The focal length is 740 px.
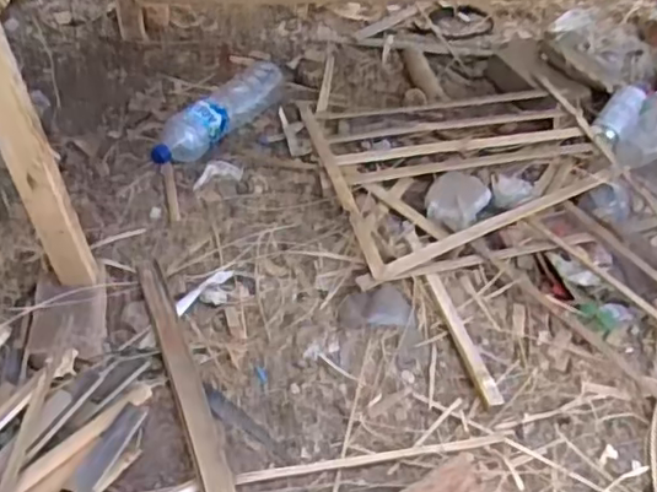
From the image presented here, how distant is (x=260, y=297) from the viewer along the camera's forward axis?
42.08 inches

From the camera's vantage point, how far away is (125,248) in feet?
3.675

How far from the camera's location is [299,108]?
1.410 meters

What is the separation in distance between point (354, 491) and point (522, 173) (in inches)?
27.08

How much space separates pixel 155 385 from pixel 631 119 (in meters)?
0.952

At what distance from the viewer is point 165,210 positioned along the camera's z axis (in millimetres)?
1210

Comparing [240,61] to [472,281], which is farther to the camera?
[240,61]

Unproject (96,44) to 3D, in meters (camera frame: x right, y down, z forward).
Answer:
(-0.496, -0.431, 1.563)

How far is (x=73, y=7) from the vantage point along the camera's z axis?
1.686m

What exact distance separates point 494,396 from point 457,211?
33.9 centimetres

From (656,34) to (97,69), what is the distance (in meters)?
1.193

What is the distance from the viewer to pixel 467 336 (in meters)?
1.029

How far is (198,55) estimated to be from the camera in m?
1.571

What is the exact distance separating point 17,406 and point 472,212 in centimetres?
73.2

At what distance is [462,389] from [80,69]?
1.015m

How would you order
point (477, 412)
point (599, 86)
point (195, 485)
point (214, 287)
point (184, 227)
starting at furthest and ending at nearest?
point (599, 86) → point (184, 227) → point (214, 287) → point (477, 412) → point (195, 485)

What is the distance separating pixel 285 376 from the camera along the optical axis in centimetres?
96.7

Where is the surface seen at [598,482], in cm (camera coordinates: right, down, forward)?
(31.6, 27.9, 89.9)

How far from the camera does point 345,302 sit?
42.04 inches

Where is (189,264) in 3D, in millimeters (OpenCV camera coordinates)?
(-210, 28, 1116)

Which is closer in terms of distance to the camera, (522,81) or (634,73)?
(522,81)

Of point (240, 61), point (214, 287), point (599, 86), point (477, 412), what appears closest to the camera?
point (477, 412)

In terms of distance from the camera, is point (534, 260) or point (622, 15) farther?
point (622, 15)
